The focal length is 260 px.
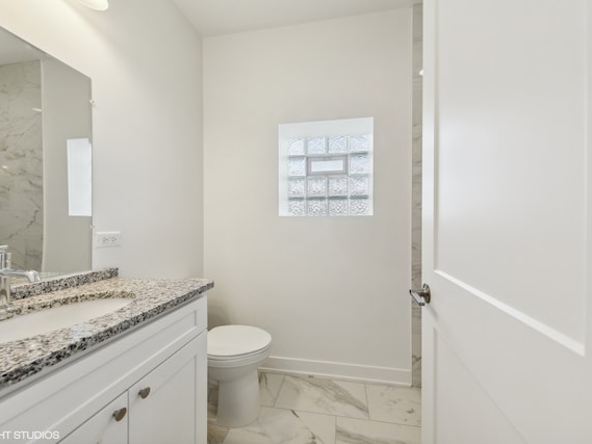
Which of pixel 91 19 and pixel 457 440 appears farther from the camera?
pixel 91 19

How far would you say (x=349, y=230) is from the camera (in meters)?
1.83

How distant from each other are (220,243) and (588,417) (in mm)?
1993

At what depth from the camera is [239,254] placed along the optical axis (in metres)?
2.01

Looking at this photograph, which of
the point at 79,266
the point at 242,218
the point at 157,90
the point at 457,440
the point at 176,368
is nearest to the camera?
the point at 457,440

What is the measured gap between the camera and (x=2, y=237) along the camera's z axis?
943 mm

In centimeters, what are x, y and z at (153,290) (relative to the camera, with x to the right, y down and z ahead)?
(-56, 27, 105)

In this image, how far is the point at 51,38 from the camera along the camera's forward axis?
3.54ft

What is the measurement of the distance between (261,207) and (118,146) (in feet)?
3.05

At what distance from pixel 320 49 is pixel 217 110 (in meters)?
0.89

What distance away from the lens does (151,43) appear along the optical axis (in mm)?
1565

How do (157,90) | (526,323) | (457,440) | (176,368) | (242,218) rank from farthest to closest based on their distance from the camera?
1. (242,218)
2. (157,90)
3. (176,368)
4. (457,440)
5. (526,323)

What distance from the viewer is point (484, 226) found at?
0.50 meters

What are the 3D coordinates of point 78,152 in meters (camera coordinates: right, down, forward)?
(-0.96, -0.31, 1.18)

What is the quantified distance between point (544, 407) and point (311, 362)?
5.68 ft

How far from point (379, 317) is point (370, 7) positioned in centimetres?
211

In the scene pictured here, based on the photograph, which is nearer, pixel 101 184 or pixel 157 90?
pixel 101 184

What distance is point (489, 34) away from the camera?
486mm

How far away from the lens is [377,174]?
1.77m

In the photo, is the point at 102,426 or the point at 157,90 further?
the point at 157,90

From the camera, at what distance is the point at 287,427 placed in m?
1.40

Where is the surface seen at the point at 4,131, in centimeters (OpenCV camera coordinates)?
(-101, -32, 95)

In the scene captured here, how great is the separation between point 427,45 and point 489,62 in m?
0.45
